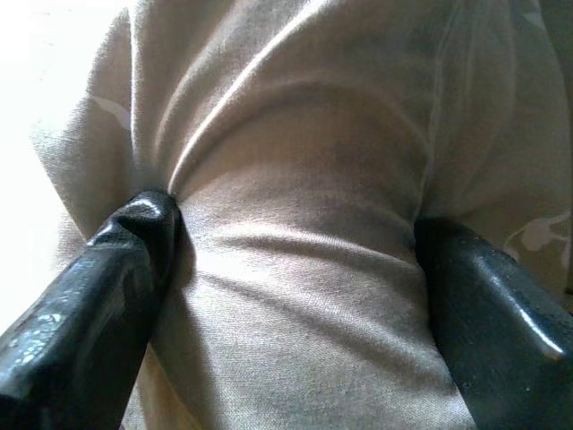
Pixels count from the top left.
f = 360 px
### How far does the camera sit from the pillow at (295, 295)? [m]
About 0.07 metres.

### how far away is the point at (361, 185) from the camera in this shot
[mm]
About 77 millimetres.

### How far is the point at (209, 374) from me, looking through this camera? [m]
About 0.07 metres.

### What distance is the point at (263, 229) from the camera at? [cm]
About 8 centimetres.

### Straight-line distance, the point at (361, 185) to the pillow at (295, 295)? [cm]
About 3 centimetres.

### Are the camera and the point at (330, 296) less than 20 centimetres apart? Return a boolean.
True

